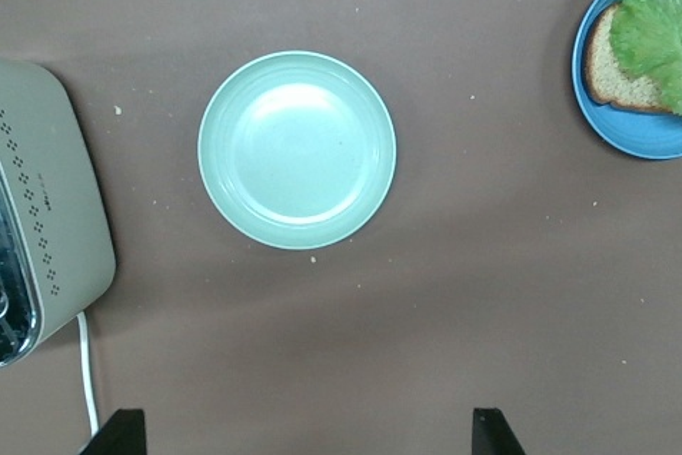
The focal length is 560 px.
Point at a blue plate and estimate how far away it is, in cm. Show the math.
Position in the image: (295, 133)
Edges: (199, 150), (395, 150)
Apparent size = 395 − 199 = 196 px
Actual size ≈ 19.8 cm
Distance from the camera = focal length × actual size / apparent size = 560 × 19.8 / 196 = 56.6 cm
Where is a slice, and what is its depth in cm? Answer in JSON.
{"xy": [609, 86], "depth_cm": 55.8}
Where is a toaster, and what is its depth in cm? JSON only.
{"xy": [0, 246], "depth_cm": 40.2}
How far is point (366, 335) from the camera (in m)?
0.62
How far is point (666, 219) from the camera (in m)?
0.61
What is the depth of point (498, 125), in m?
0.58
